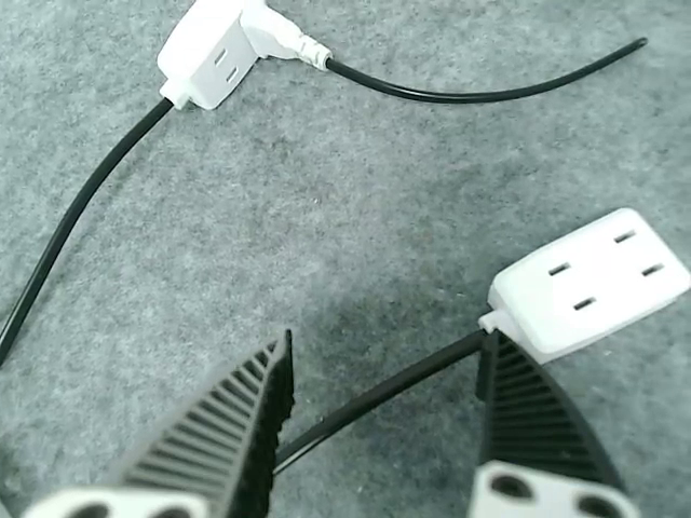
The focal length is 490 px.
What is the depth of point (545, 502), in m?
0.07
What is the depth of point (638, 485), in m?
0.13
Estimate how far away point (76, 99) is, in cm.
20.6
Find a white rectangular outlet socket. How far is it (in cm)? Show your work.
Pixel: (588, 283)
Edges: (555, 240), (604, 337)
Size in pixels = √((604 - 555)² + (337 - 240)²) = 109 px
Actual size ≈ 2.9 cm
Depth = focal length · actual size / size in pixels = 490 · 2.9 / 109 = 13.0 cm
